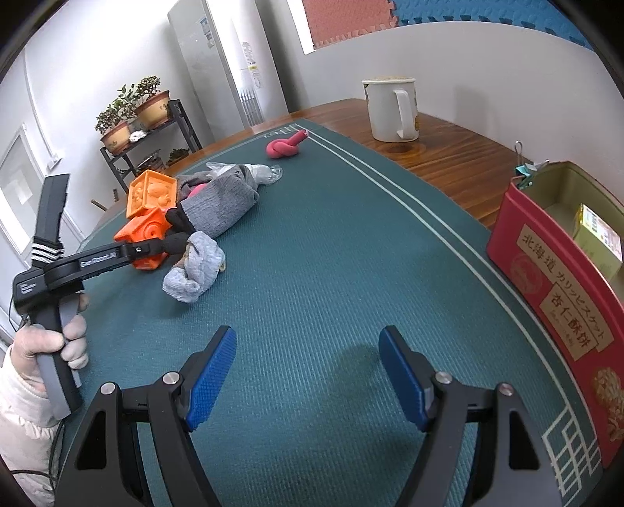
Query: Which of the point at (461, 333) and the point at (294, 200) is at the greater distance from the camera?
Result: That's the point at (294, 200).
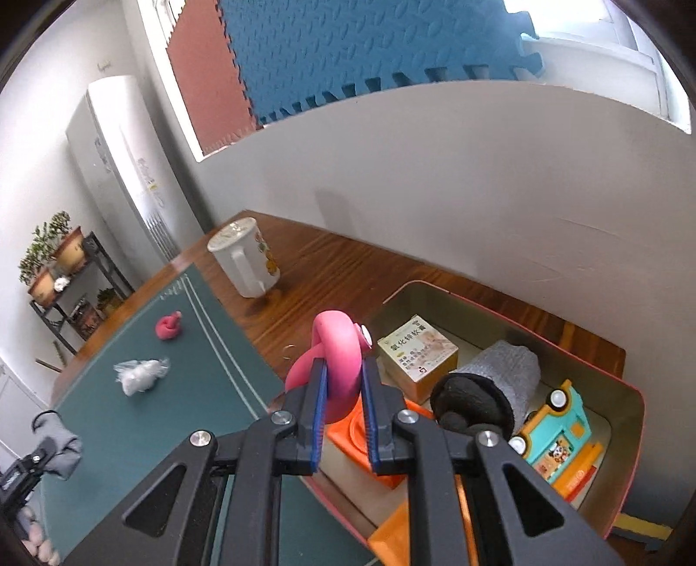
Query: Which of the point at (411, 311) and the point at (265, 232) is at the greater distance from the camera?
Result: That's the point at (265, 232).
